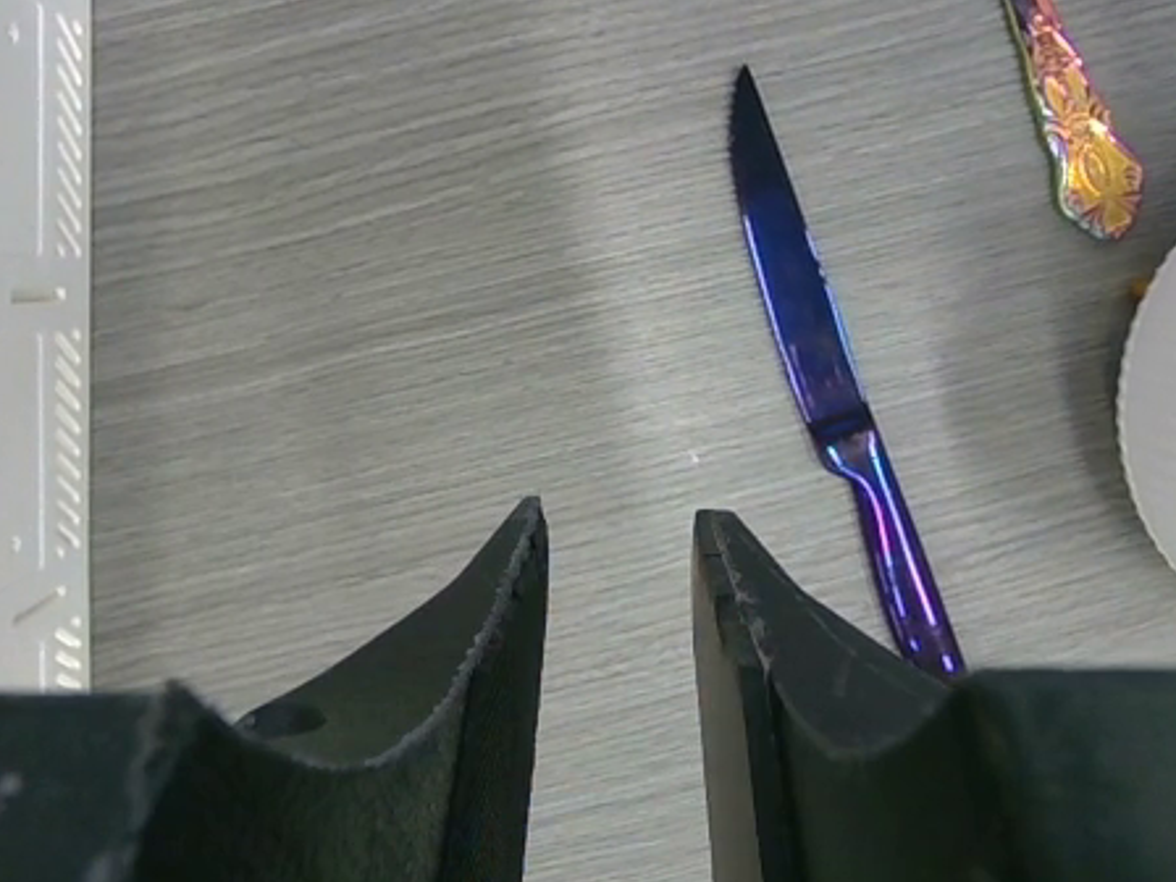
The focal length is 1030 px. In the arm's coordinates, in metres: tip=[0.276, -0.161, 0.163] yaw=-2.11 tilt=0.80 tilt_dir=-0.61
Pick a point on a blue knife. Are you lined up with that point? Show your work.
Blue knife: pixel (820, 355)
Where the gripper would land if lowered straight down: (593, 421)
Offset right in the image ≈ 0.065 m
Offset up in the image ≈ 0.019 m
Image right, in the arm's axes = (cos(yaw), sin(yaw)) = (cos(-2.11), sin(-2.11)) = (-0.513, -0.858)
Image up, in the arm's axes = (-sin(yaw), cos(yaw)) = (0.858, -0.513)
Move = offset right × image right + offset up × image up = 0.065 × (-0.513, -0.858) + 0.019 × (0.858, -0.513) = (-0.017, -0.066) m
Goal = tip + move = (0.276, -0.161) + (-0.017, -0.066) = (0.259, -0.227) m
Distance to move = √((-0.017)² + (-0.066)²) = 0.068 m
Lined up (within 0.02 m)? 0.068 ≥ 0.02, so no
